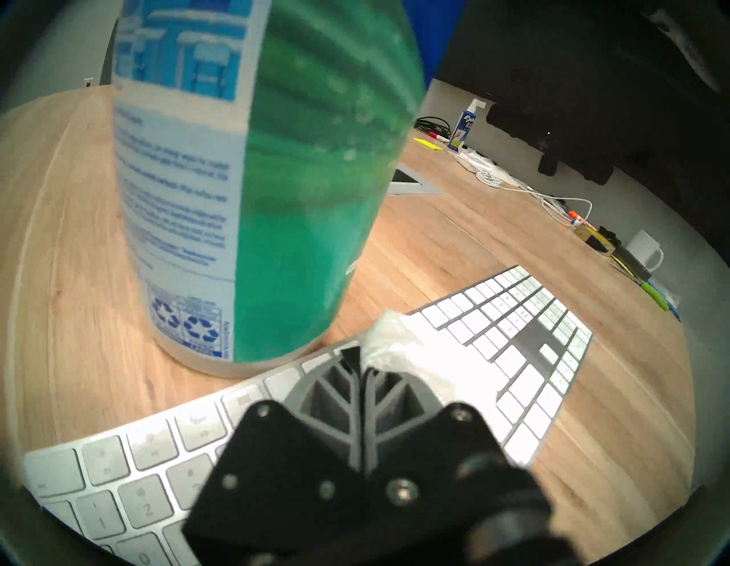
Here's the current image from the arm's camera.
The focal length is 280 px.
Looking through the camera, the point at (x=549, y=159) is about 88 cm away.
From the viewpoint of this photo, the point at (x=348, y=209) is 9 cm away.
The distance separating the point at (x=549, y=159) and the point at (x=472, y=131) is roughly 38 cm.
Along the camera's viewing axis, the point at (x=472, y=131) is 113 cm out.
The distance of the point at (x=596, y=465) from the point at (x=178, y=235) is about 26 cm.
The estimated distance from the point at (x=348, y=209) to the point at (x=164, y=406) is 11 cm.
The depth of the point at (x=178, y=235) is 7 cm.
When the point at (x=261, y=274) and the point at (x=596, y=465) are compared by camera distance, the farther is the point at (x=596, y=465).
